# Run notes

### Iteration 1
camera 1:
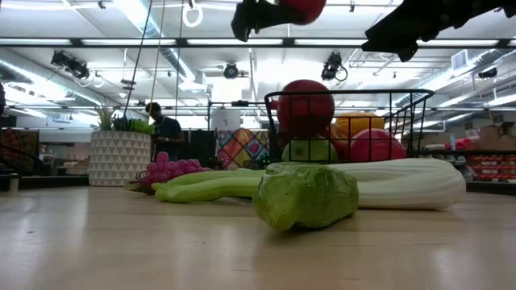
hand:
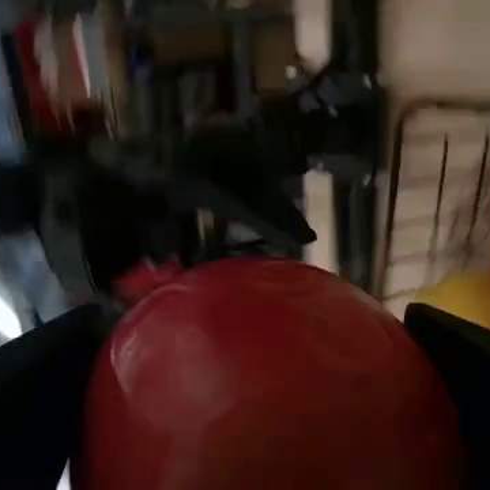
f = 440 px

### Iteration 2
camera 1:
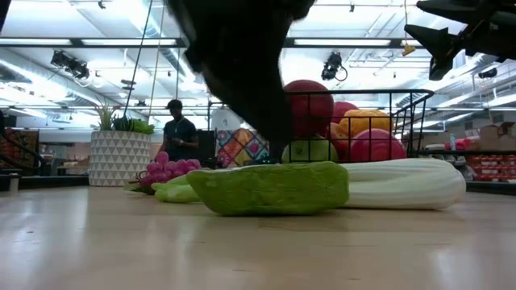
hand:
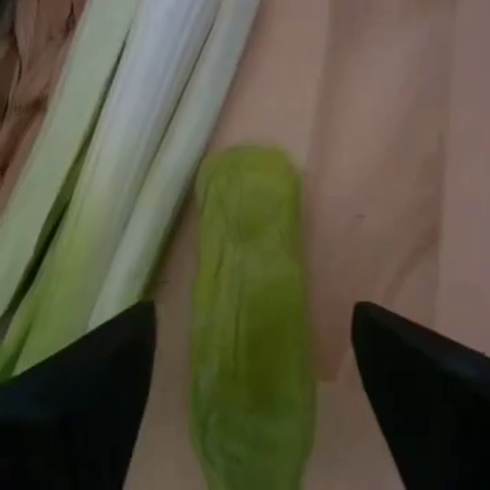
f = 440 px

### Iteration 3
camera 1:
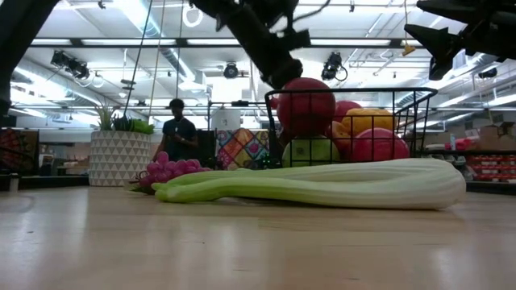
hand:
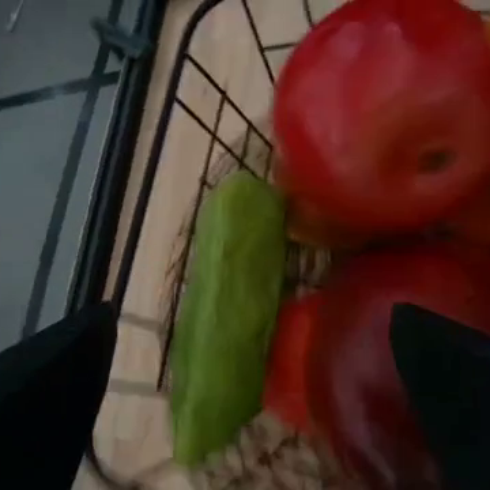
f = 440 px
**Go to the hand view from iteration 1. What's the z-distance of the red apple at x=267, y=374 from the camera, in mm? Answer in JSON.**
{"answer_mm": 66}

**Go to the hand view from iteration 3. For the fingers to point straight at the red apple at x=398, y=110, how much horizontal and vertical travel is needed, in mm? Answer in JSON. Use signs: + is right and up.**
{"right_mm": 36, "up_mm": 50}

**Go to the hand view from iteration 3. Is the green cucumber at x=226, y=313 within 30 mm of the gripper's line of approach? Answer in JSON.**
{"answer": true}

